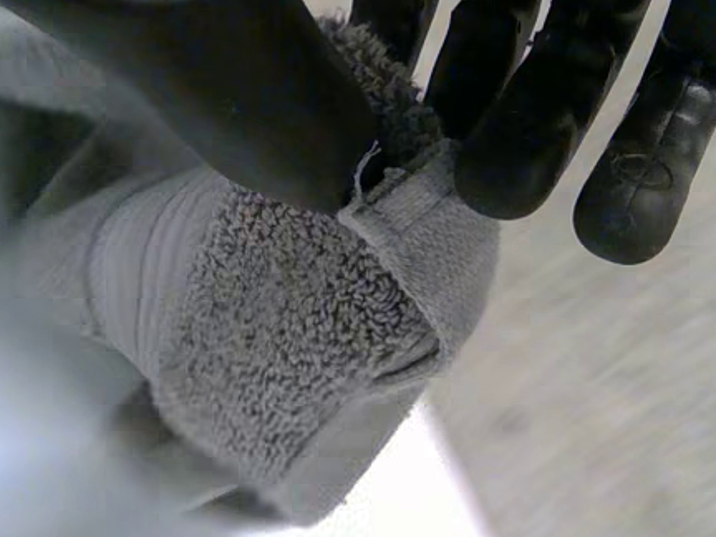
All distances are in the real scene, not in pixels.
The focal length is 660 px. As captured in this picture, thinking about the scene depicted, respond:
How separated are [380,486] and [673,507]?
24.4 cm

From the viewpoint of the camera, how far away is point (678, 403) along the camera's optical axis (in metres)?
0.52

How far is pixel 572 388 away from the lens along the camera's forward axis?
568 mm

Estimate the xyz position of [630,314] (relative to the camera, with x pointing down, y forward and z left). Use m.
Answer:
(0.040, 0.546, -0.236)

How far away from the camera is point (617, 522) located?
53.8cm

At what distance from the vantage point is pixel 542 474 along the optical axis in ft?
1.89

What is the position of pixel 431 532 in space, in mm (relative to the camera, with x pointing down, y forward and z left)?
(215, 528, -60)

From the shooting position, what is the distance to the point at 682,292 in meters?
0.53

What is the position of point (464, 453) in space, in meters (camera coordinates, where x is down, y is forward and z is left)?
(0.177, 0.618, -0.103)

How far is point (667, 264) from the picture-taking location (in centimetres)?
53.3

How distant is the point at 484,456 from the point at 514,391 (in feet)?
0.22

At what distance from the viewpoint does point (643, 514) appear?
52.7cm

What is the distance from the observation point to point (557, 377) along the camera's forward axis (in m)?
0.58

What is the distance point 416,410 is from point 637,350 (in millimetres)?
211

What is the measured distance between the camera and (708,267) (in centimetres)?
51.5

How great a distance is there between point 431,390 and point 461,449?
6.3 cm
